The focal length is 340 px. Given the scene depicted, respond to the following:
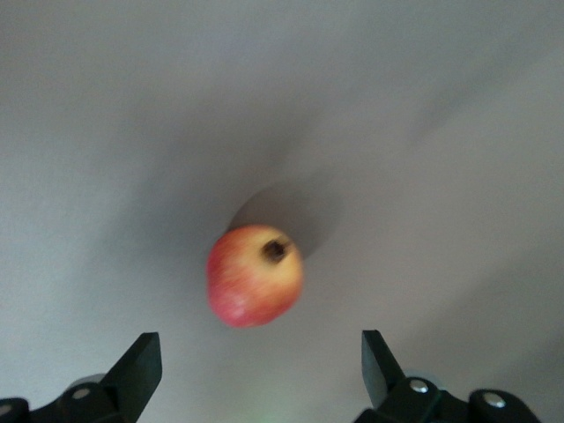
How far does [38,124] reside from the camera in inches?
9.26

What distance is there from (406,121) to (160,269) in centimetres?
24.0

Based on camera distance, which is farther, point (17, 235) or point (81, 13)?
point (17, 235)

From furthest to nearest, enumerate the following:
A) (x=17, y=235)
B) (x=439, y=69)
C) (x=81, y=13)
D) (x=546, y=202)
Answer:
(x=546, y=202) > (x=17, y=235) > (x=439, y=69) > (x=81, y=13)

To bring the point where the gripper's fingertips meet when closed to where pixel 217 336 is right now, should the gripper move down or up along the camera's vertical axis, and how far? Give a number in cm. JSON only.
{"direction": "down", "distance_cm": 6.8}

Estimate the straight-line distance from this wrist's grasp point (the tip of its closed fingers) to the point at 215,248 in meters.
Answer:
0.11

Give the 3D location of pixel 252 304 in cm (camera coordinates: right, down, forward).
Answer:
(-2.2, 6.4, 23.7)

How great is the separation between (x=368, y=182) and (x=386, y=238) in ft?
0.20

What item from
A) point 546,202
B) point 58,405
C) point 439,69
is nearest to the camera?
point 58,405

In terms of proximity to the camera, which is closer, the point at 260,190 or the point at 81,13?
the point at 81,13

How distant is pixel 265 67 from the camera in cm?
22.8

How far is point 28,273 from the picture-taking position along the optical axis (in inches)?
11.61

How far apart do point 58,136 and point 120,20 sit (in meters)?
0.09

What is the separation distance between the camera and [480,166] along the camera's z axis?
0.915 feet

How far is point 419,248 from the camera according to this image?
12.45 inches

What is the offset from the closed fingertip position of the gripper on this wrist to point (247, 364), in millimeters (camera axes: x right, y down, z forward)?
(-30, 109, 215)

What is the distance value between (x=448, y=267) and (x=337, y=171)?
0.16 m

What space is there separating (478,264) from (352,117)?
20.4 cm

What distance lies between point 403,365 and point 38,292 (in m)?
0.39

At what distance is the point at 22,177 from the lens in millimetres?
253

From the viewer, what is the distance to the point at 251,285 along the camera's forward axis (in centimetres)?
23.8

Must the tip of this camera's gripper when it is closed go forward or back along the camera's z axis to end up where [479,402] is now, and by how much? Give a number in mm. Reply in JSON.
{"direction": "back", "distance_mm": 70}

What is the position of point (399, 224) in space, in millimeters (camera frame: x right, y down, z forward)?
(102, 10, 301)

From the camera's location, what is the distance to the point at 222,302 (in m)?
0.24

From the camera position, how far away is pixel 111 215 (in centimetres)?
27.4

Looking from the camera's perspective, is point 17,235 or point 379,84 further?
point 17,235

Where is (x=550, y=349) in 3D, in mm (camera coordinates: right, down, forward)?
(323, 166, 411)
